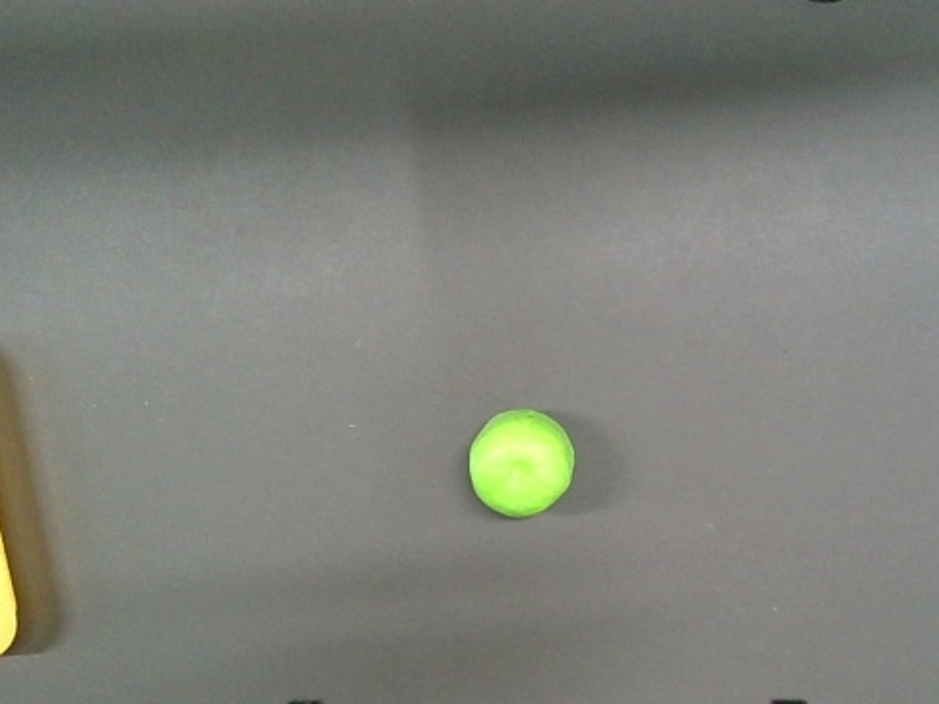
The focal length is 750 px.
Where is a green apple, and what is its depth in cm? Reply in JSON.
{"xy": [522, 466], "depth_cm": 52.0}
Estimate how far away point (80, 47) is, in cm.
54.8
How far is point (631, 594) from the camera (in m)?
0.608
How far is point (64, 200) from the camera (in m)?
0.567
